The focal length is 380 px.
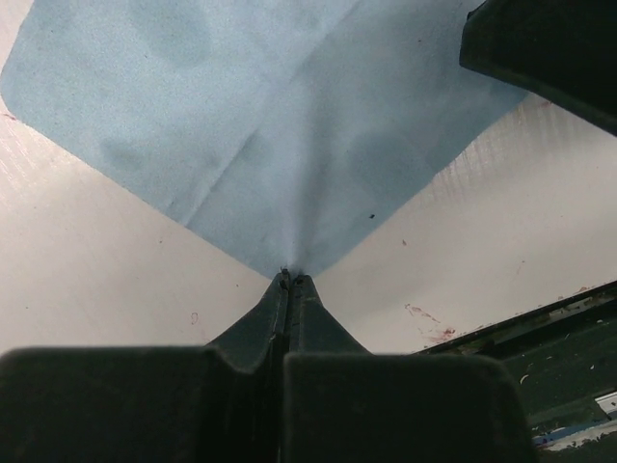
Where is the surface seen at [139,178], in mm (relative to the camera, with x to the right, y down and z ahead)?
(-61, -20, 132)

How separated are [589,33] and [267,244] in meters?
0.11

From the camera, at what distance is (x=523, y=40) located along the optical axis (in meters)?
0.09

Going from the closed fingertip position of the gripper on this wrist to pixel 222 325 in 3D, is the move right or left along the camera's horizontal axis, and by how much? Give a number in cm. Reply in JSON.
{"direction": "left", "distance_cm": 3.1}

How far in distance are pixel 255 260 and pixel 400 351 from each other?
7.8 cm

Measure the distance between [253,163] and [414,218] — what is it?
2.51 inches

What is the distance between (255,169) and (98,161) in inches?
2.13

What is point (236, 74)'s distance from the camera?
0.398 ft

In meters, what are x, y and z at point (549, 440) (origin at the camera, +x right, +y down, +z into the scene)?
(0.124, 0.106, 0.194)

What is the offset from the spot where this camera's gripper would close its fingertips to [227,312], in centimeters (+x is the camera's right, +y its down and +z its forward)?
(-2.8, 1.3, 0.6)

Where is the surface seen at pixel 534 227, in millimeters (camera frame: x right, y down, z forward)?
(89, -4, 149)

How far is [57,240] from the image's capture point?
0.457 feet

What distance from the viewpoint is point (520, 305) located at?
16.3 cm

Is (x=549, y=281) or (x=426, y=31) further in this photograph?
(x=549, y=281)

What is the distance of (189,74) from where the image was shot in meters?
0.12

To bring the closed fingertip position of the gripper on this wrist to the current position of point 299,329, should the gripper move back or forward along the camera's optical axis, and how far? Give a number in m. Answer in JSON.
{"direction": "back", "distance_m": 0.059}

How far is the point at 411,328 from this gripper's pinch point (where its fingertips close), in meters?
0.06

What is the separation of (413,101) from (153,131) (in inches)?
3.49

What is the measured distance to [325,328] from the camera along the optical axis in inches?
3.55

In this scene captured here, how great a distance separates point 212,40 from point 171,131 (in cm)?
3.2

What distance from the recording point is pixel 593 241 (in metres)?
0.15

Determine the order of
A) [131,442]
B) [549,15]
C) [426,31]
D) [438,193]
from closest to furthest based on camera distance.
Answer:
[131,442] < [549,15] < [426,31] < [438,193]

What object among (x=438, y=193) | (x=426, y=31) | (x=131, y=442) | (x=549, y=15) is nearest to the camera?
(x=131, y=442)

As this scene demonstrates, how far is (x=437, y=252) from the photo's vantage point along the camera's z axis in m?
0.15

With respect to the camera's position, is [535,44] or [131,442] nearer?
[131,442]

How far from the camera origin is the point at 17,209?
0.440 feet
